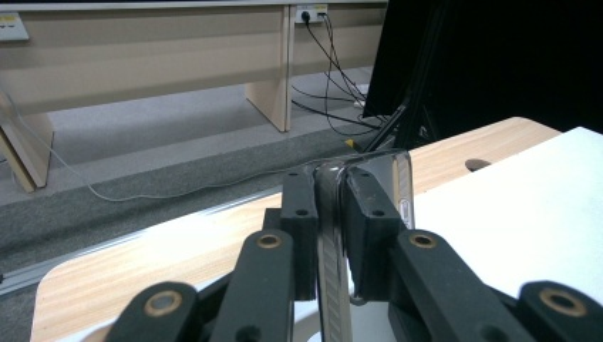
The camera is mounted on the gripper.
the case @ (333, 235) depth value (m): 0.09
the point at (54, 54) vs the point at (114, 168) nearer: point at (54, 54)
closest to lens, the point at (320, 101) or the point at (124, 190): point at (124, 190)
closer to viewer the point at (417, 140) vs the point at (179, 24): point at (179, 24)
the point at (479, 118) depth value (m): 1.25
measured distance the point at (54, 54) to the case @ (333, 235) (m): 1.45
direct distance the point at (114, 168)–the point at (179, 24) (m): 0.75
